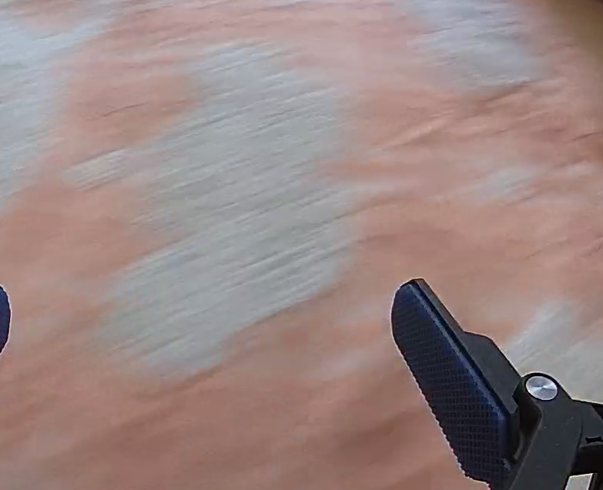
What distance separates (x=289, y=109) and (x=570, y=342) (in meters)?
0.16

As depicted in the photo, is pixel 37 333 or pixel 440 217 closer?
pixel 37 333

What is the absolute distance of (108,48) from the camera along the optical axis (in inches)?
9.31

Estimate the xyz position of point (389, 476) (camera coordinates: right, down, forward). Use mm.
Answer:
(28, 67, 126)

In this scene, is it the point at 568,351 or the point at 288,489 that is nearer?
the point at 288,489

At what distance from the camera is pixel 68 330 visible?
14.2 cm

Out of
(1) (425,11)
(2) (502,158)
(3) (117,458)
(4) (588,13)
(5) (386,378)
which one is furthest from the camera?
(4) (588,13)

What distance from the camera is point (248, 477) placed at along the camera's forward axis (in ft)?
0.40

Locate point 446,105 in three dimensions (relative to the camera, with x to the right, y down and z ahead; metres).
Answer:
(0.075, -0.066, 0.226)

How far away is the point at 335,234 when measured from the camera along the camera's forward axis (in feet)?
0.58

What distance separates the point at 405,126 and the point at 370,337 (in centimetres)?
10.6

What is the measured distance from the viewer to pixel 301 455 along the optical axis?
0.421ft

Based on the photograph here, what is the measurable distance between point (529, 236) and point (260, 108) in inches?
5.28

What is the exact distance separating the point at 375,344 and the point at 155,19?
8.96 inches

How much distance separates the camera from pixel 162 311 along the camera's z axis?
0.15 meters

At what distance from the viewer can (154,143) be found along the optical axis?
196mm

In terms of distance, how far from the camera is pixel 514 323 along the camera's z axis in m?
0.16

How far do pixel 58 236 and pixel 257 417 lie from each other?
10.1cm

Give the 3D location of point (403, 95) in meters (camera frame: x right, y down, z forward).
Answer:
(0.054, -0.073, 0.228)

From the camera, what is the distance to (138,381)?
136 mm

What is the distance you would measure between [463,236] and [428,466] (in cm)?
8.8

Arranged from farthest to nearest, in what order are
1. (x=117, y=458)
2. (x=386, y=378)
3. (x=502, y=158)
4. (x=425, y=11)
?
(x=425, y=11) → (x=502, y=158) → (x=386, y=378) → (x=117, y=458)

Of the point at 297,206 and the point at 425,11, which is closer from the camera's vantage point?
the point at 297,206
